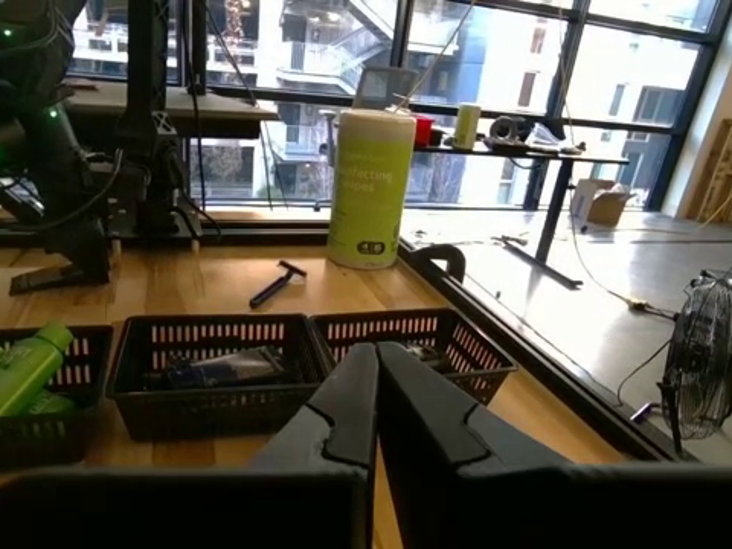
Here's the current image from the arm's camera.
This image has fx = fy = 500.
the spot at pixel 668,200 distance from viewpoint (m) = 4.95
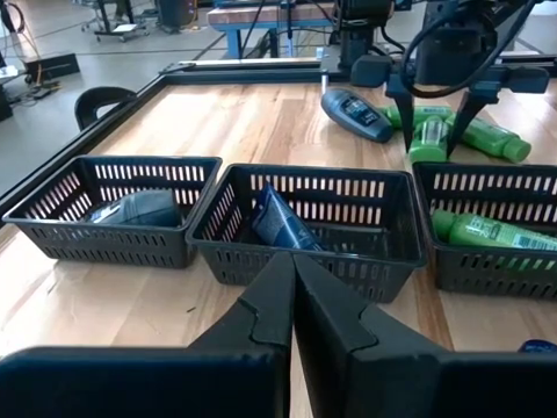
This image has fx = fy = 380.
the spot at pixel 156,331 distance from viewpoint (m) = 0.26
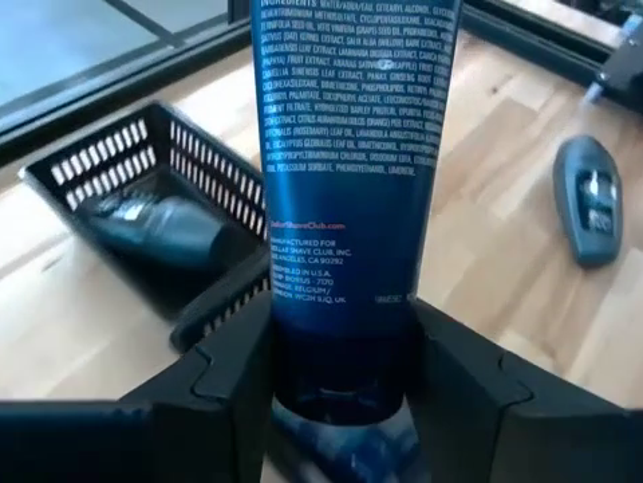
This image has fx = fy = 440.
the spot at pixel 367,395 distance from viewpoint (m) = 0.09
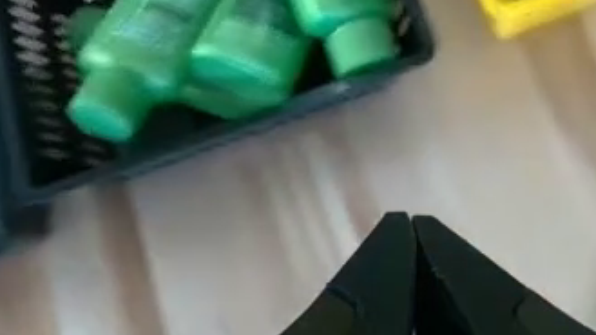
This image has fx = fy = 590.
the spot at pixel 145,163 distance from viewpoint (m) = 0.22
